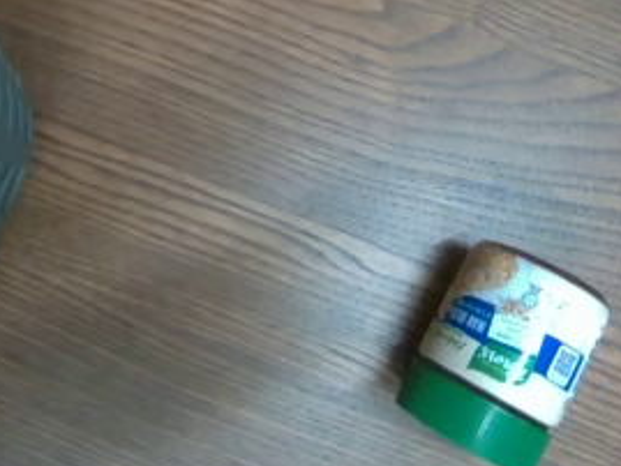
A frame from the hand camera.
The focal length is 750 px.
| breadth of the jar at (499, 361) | 0.06 metres. |
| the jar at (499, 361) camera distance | 0.31 metres. |
